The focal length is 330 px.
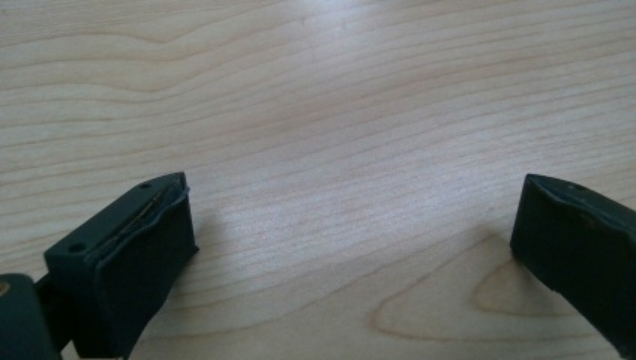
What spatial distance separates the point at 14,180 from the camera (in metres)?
0.107

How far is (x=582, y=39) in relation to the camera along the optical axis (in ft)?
0.423

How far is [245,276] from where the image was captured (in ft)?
0.309

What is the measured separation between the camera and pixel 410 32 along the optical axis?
0.132 metres

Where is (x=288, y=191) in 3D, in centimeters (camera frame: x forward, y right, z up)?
(10.5, -0.9, -0.4)

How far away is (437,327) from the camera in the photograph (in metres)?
0.088

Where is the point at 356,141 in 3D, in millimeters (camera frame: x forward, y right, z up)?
(111, 13, 13)

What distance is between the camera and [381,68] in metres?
0.124

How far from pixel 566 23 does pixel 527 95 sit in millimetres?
44

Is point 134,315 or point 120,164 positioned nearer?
point 134,315

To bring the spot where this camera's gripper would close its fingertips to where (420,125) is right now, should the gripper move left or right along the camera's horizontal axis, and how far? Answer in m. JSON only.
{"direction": "right", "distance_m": 0.026}

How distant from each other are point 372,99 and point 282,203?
0.050m

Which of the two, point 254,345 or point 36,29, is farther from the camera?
point 36,29

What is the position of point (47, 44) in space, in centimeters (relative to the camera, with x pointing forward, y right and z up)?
(13.2, -11.0, 5.5)

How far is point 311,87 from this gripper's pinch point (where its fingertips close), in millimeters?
44

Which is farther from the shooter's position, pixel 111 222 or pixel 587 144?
pixel 587 144

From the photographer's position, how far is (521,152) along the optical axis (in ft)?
0.358

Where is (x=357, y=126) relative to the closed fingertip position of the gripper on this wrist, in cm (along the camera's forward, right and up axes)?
(0.0, 0.4, 2.6)

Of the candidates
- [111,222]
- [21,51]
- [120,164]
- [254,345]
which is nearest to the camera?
[111,222]

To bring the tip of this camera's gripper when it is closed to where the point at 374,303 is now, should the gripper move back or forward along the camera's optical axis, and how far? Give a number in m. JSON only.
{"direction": "back", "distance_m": 0.023}

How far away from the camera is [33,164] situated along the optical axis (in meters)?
0.110

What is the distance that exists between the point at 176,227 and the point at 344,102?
0.071 metres

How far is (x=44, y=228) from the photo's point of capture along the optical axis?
0.101 meters

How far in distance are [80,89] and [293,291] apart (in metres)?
0.110

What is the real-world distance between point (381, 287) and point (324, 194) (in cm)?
3.3

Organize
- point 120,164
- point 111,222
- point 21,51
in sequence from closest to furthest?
point 111,222 → point 120,164 → point 21,51
